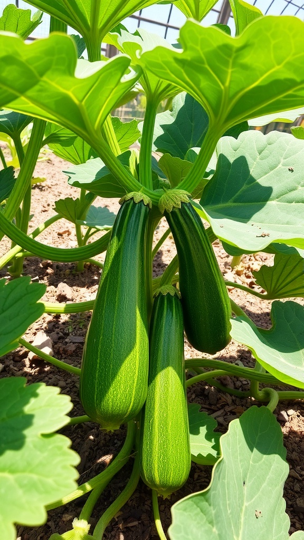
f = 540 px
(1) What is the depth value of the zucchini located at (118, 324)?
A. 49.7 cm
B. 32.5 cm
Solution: A
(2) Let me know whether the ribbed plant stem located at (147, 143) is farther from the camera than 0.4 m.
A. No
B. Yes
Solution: B
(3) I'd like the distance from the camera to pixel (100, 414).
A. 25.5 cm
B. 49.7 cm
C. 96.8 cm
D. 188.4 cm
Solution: B
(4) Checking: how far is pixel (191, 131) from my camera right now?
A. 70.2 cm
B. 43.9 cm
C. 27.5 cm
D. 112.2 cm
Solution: A
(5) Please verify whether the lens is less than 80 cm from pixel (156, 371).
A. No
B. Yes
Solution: B
